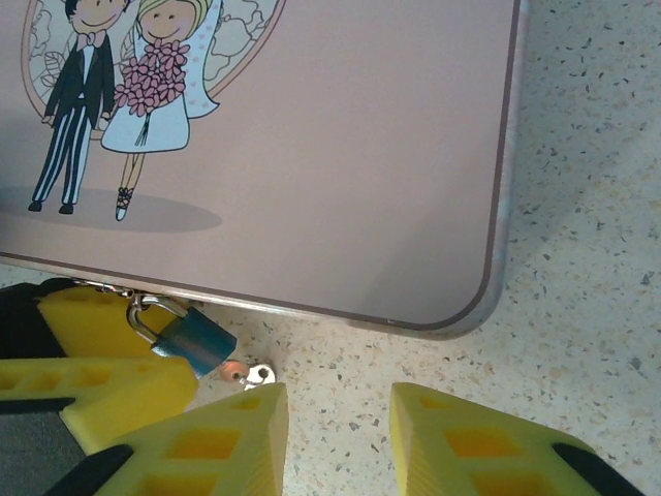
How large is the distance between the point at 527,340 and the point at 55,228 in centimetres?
18.0

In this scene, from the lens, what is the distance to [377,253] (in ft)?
0.373

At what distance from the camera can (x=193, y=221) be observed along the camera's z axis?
131mm

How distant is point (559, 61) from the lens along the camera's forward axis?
0.580 feet

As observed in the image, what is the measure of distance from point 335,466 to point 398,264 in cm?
10.9

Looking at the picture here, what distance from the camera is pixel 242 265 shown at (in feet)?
0.410

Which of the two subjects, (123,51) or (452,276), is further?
(123,51)

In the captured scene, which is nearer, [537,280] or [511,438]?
[511,438]

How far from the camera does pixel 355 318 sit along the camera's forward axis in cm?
11.3

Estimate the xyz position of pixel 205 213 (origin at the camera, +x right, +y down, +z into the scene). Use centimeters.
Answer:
(-4.1, -1.3, 13.0)

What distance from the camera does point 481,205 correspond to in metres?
0.106

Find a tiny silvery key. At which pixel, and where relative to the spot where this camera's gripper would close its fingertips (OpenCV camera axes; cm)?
(254, 374), offset (-3.8, 2.3, 9.8)

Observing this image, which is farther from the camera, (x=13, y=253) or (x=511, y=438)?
(x=13, y=253)

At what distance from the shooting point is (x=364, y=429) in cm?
17.2

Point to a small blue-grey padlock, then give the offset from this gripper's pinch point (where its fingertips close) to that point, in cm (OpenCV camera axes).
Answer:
(194, 341), offset (-5.8, 0.2, 7.3)

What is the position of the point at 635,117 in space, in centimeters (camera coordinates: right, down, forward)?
(12.4, -5.5, 16.3)

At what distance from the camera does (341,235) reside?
0.387 ft

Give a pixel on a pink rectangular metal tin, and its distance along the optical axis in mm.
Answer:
(341, 155), 121 mm

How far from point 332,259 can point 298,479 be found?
115mm

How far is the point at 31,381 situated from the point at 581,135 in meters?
0.218
